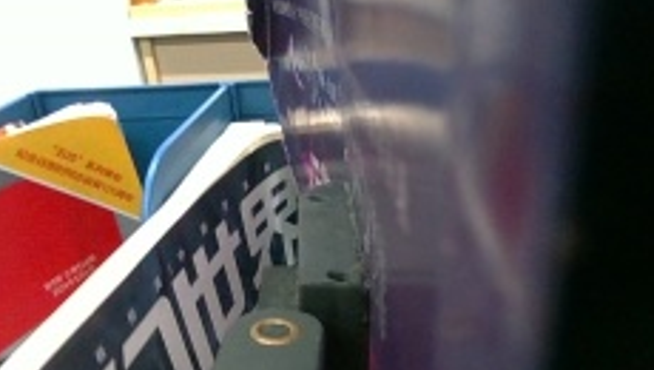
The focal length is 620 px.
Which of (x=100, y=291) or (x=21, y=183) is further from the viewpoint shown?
(x=21, y=183)

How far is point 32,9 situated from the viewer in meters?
1.430

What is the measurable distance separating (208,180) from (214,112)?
41 millimetres

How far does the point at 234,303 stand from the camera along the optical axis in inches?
7.51

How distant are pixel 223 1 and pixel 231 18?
3.39 inches

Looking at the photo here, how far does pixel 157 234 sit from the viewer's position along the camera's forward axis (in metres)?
0.154

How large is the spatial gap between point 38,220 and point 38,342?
9.9 cm

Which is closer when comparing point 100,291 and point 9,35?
point 100,291

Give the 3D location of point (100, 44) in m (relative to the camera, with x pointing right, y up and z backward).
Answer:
(-0.541, 0.336, -1.469)

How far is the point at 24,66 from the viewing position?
148.4 centimetres

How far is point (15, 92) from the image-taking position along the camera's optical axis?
1.509 m

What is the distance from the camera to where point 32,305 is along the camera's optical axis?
0.686ft

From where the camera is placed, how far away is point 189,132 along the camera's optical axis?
19.2cm

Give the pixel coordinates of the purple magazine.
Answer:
(453, 138)

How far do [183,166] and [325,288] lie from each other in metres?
0.111

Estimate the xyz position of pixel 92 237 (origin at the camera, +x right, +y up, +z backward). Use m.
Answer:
(-0.086, -0.019, -0.224)

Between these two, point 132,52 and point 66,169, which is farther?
point 132,52

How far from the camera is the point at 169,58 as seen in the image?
1442 millimetres
